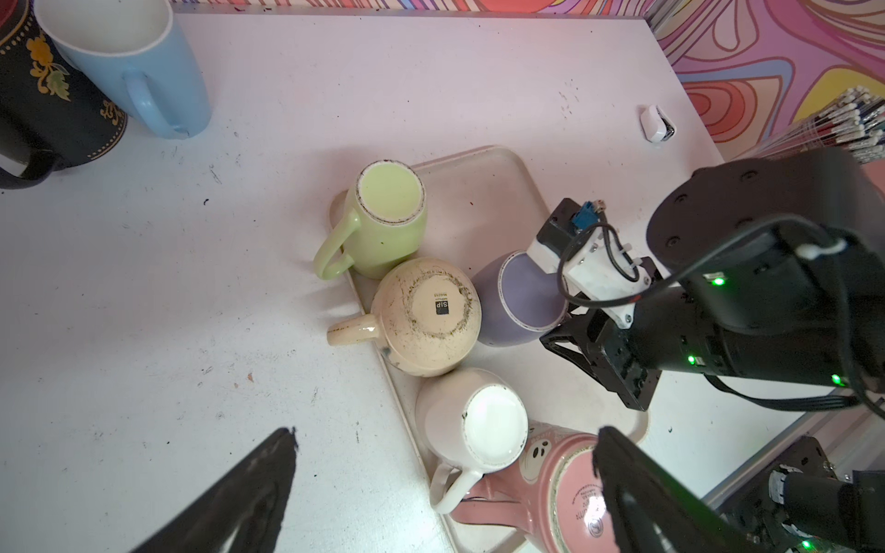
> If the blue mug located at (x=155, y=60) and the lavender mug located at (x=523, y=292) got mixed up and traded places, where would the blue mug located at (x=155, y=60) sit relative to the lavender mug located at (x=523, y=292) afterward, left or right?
Right
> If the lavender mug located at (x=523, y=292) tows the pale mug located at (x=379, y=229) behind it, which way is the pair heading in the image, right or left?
Right
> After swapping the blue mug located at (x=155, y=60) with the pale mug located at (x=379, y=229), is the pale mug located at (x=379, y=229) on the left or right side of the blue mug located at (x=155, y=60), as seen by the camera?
Left
